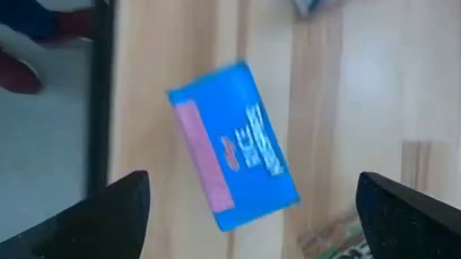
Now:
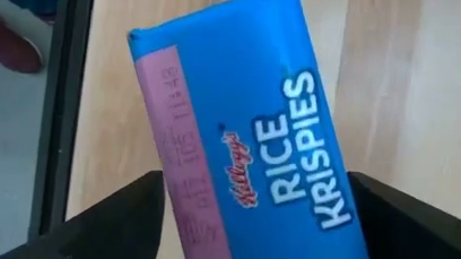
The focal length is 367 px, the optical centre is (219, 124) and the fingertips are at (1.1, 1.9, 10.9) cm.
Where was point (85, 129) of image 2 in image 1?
[119, 142]
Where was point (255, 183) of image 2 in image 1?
[238, 159]
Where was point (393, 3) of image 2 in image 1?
[323, 39]
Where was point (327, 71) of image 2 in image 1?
[281, 89]
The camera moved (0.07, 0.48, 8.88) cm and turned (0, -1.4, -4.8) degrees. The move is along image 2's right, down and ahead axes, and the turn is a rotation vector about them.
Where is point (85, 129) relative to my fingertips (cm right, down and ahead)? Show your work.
Same point in image 1: (119, 142)
Lens distortion: small
With the camera's turn undone = (119, 142) rotated by (0, 1.4, 4.8) degrees = (127, 134)
Parallax in x = 127 - 85 = 42 px
Pixels from centre = 127 - 219 = -92 px
Depth = (focal length · move right - pixels from centre · move ahead) / parallax = (367 · 0.07 - (-92) · 8.88) / 42 = (25.69 - (-816.96)) / 42 = 842.65 / 42 = 20.1 cm
Right of the camera = (x - centre x) · depth / focal length = (85 - 219) · 20.1 / 367 = -7.3 cm
Down from the camera = (y - centre y) · depth / focal length = (129 - 124) · 20.1 / 367 = 0.3 cm
From the fingertips = (right, down, depth) - fingertips = (-7.3, 0.3, 20.1) - (1.1, 1.9, 10.9) = (-8.4, -1.6, 9.2) cm
Between the fingers? no
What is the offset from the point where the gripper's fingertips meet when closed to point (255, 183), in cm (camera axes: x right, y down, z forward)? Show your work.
Same point in image 1: (238, 159)
Lens distortion: small
With the camera's turn undone = (238, 159) rotated by (0, 1.4, 4.8) degrees = (244, 161)
Parallax in y = 161 - 183 = -22 px
Pixels from centre = 161 - 124 = 37 px
Depth = (focal length · move down - pixels from centre · move ahead) / parallax = (367 · 0.48 - 37 · 8.88) / (-22) = (176.16 - 328.56) / (-22) = -152.4 / (-22) = 6.9 cm
Right of the camera = (x - centre x) · depth / focal length = (255 - 219) · 6.9 / 367 = 0.7 cm
Down from the camera = (y - centre y) · depth / focal length = (183 - 124) · 6.9 / 367 = 1.1 cm
From the fingertips = (right, down, depth) - fingertips = (0.7, 1.1, 6.9) - (1.1, 1.9, 10.9) = (-0.4, -0.8, -4.0) cm
Between the fingers? no
